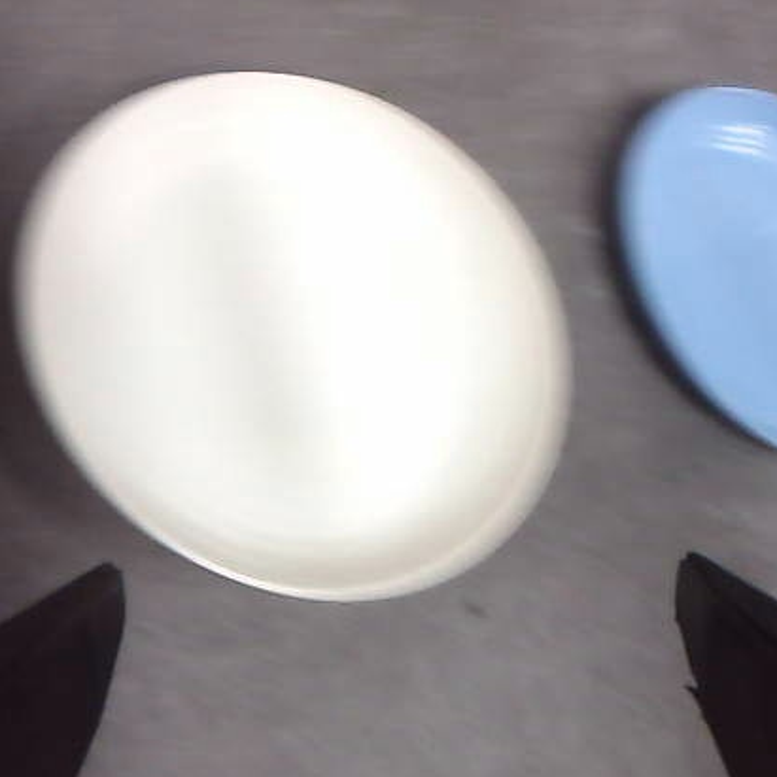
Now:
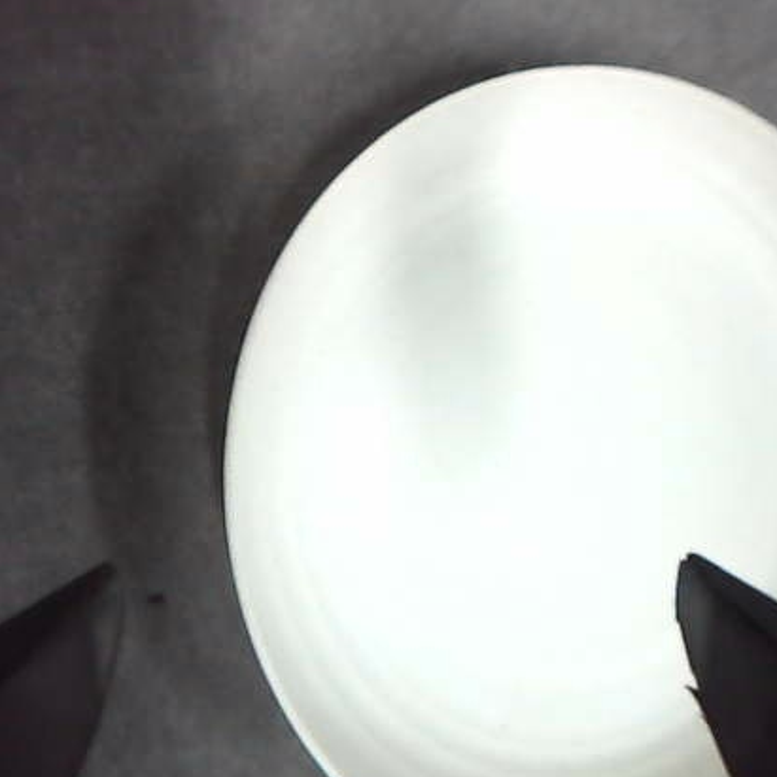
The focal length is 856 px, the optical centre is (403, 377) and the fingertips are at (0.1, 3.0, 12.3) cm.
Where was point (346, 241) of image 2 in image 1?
[119, 175]
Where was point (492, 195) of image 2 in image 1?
[227, 161]
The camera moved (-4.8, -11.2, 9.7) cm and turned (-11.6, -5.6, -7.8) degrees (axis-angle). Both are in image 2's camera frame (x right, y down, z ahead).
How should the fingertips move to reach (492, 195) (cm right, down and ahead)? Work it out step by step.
Same point in image 1: (227, 161)
Lens distortion: small
Corrected for the turn = (227, 161) rotated by (11.6, 5.6, 7.8) degrees = (347, -49)
Parallax in y = -49 - 195 = -244 px
Pixels from centre = -49 - 377 = -426 px
Depth = (focal length × move down - pixels from centre × move ahead) / parallax = (856 × (-11.2) - (-426) × 9.7) / (-244) = (-9587.2 - (-4132.2)) / (-244) = -5455 / (-244) = 22.4 cm
Right of the camera = (x - centre x) × depth / focal length = (492 - 403) × 22.4 / 856 = 2.3 cm
Down from the camera = (y - centre y) × depth / focal length = (195 - 377) × 22.4 / 856 = -4.8 cm
Offset = (right, down, depth) - fingertips = (2.3, -4.8, 22.4) - (0.1, 3.0, 12.3) = (2.2, -7.8, 10.1) cm
If I closed now, would that point be between the fingertips? no
